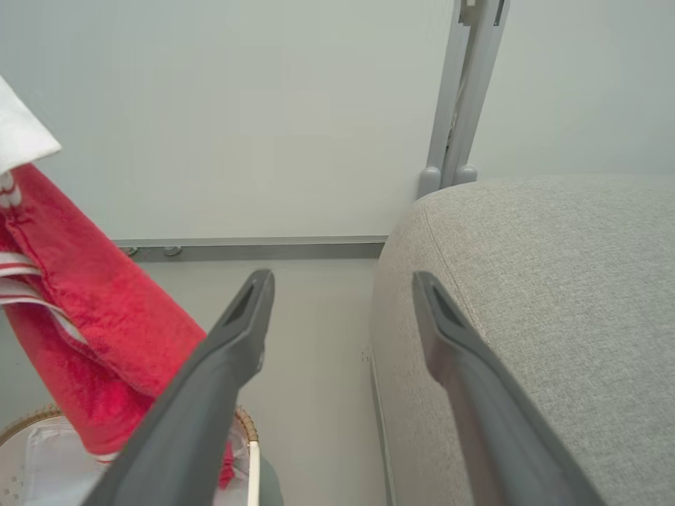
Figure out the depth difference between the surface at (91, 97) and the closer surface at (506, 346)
31.4 cm

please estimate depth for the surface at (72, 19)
47.4 cm

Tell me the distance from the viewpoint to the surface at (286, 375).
57.2 cm

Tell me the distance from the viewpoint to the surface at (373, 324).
45.4 cm

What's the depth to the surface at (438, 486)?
22.6 cm

